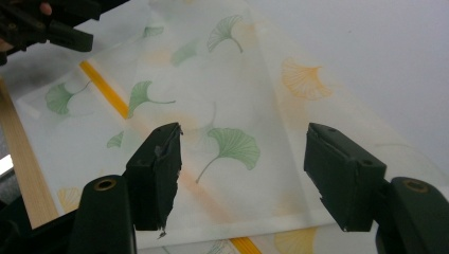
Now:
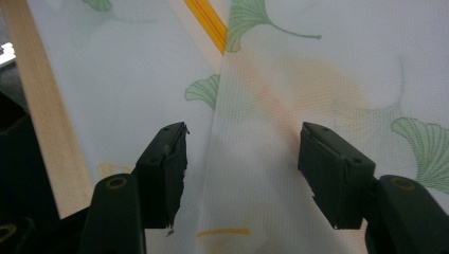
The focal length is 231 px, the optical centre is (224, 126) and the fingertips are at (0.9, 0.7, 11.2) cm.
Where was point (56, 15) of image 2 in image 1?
[36, 121]
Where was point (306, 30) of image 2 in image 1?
[167, 99]
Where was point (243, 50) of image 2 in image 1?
[135, 116]
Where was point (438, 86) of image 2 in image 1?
[230, 110]
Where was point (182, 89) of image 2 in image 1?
[105, 142]
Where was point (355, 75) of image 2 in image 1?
[191, 115]
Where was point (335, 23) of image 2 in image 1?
[182, 93]
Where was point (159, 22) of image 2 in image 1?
[94, 113]
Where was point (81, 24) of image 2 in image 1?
[50, 123]
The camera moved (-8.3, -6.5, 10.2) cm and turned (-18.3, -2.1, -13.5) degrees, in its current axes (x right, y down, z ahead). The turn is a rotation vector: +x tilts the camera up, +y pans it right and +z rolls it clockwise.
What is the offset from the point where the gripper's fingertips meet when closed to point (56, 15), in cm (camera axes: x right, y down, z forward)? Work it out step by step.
Same point in image 1: (36, 121)
Lens distortion: small, but the point shifts too little to triangulate reliably
Depth ≈ 15.0 cm
Right of the camera = (x − centre x) × depth / focal length = (56 − 224) × 15.0 / 231 = -10.9 cm
Down from the camera = (y − centre y) × depth / focal length = (15 − 126) × 15.0 / 231 = -7.2 cm
From the fingertips = (right, down, depth) − fingertips = (-10.9, -7.2, 15.0) − (0.9, 0.7, 11.2) = (-11.8, -7.9, 3.8) cm
Between the fingers? no
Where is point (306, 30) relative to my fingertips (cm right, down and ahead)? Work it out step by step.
Same point in image 1: (167, 99)
Lens distortion: small
Corrected for the turn = (167, 99) rotated by (18.3, 2.1, 13.5) degrees = (188, 6)
Disparity in x = 188 − 306 = -118 px
Pixels from centre = 188 − 224 = -36 px
Depth = (focal length × move right − pixels from centre × move ahead) / disparity = (231 × (-8.3) − (-36) × 10.2) / (-118) = (-1917.3 − (-367.2)) / (-118) = -1550.1 / (-118) = 13.1 cm
Right of the camera = (x − centre x) × depth / focal length = (306 − 224) × 13.1 / 231 = 4.7 cm
Down from the camera = (y − centre y) × depth / focal length = (30 − 126) × 13.1 / 231 = -5.4 cm
From the fingertips = (right, down, depth) − fingertips = (4.7, -5.4, 13.1) − (0.9, 0.7, 11.2) = (3.8, -6.1, 1.9) cm
Between the fingers? no
